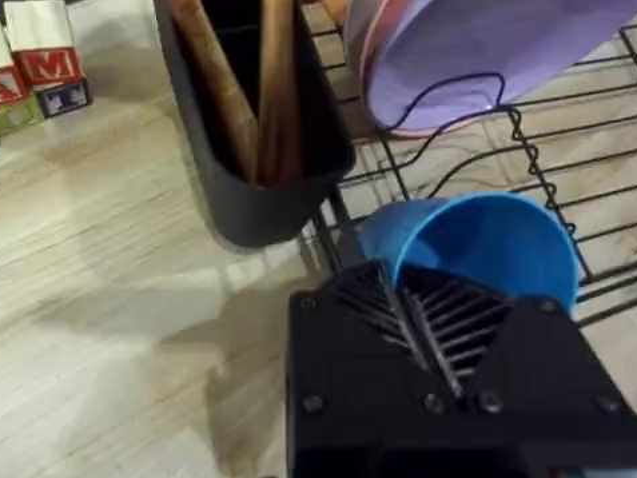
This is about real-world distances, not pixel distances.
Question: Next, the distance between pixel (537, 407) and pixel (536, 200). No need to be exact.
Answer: About 28 centimetres.

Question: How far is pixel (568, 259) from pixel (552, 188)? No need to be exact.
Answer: 19 centimetres or so.

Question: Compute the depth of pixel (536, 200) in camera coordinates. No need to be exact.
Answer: Close to 38 centimetres.

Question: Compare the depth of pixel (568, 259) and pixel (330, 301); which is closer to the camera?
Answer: It's pixel (330, 301).

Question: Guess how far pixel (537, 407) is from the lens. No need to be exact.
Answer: 12 centimetres from the camera.

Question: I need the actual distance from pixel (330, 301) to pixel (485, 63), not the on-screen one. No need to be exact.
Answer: About 24 centimetres.

